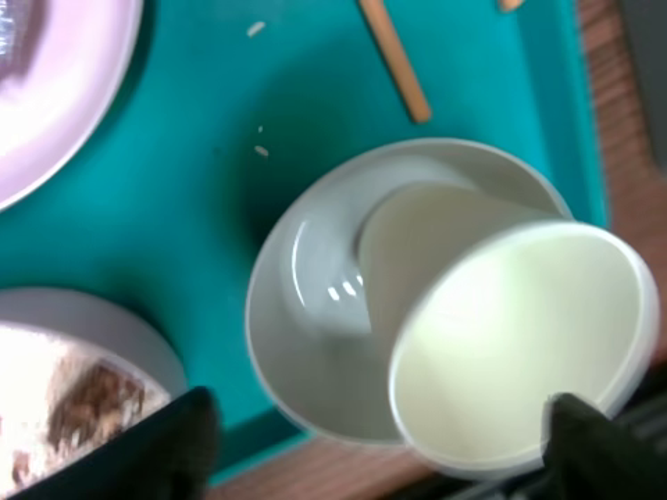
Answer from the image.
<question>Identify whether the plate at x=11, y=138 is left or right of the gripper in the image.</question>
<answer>left</answer>
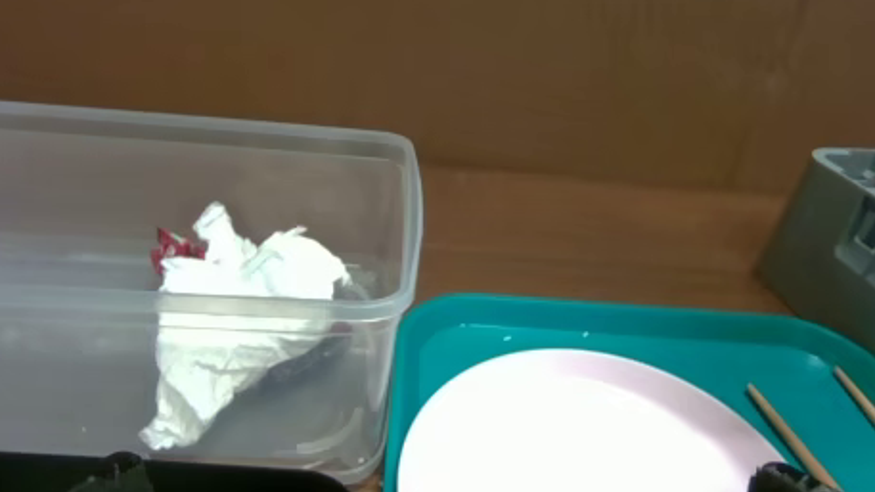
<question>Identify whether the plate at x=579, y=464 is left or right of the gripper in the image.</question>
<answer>right</answer>
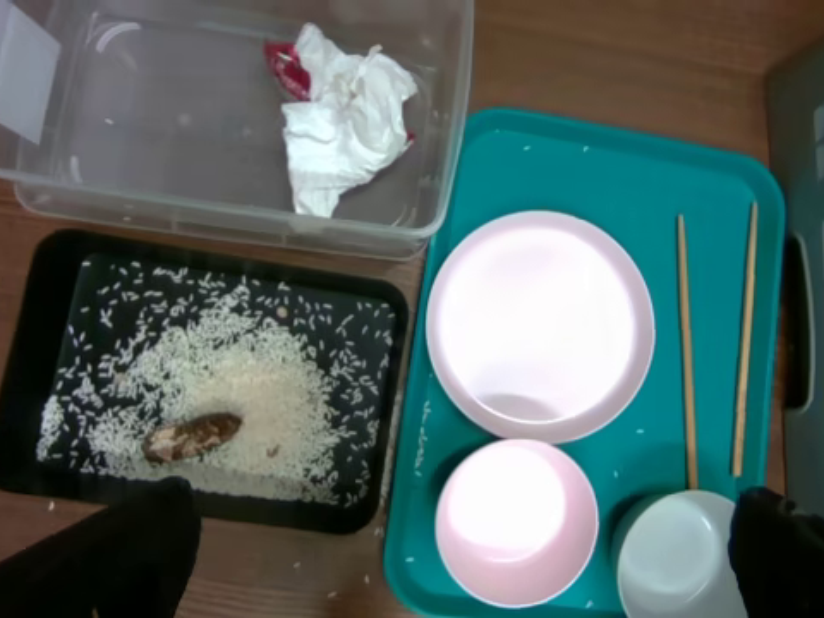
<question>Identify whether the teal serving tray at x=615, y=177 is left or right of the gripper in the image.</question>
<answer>right</answer>
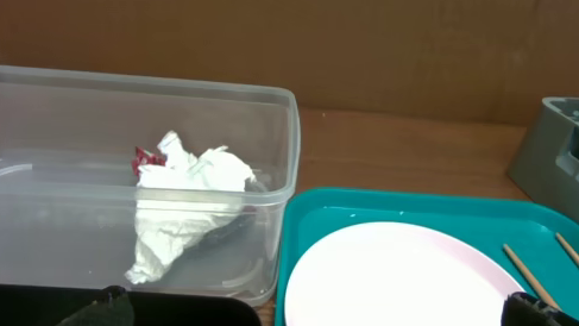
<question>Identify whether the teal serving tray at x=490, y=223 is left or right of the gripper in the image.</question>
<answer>right</answer>
